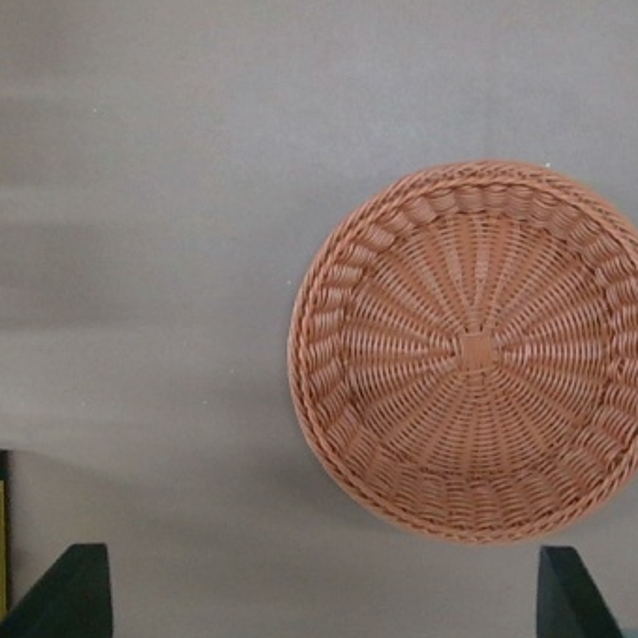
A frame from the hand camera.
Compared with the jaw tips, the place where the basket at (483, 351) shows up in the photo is higher.
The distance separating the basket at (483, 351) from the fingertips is 17 inches.
